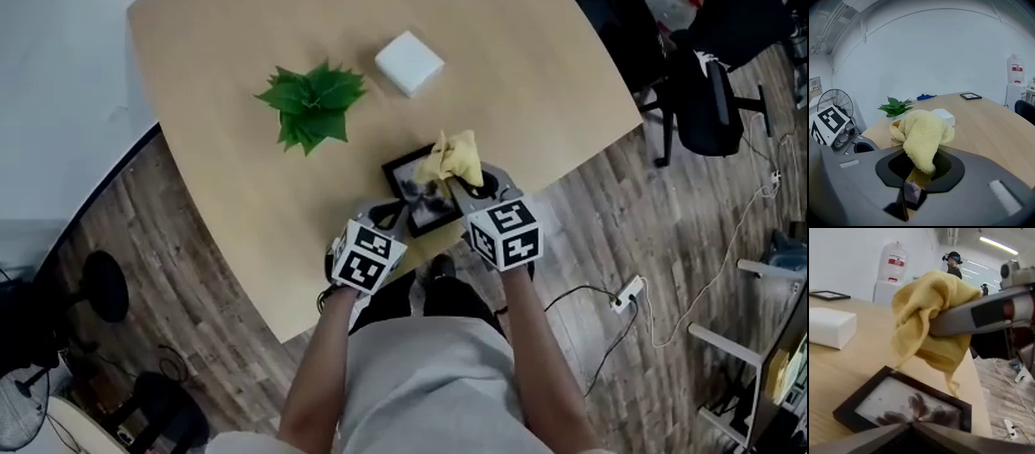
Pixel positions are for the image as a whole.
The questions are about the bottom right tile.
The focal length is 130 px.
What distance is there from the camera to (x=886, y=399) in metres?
0.15

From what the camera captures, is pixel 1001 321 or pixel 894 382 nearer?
pixel 1001 321

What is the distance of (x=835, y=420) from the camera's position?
111 millimetres

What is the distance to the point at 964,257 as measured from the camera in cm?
477.1

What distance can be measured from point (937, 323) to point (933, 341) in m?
0.02

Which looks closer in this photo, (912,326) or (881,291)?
(912,326)

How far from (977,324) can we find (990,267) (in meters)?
5.93

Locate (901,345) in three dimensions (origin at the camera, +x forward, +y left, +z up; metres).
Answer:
(0.129, 0.020, -0.004)

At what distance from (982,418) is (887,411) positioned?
151 millimetres

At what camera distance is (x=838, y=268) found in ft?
3.09

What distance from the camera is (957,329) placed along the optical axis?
0.13 metres

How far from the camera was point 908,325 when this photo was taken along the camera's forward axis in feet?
0.41

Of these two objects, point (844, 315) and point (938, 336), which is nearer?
point (938, 336)

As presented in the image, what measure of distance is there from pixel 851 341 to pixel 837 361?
8.6 centimetres

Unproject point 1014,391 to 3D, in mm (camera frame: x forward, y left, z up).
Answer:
(1858, -1503, -758)

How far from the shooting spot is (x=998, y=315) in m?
0.12

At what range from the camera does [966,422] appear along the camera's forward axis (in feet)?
0.52
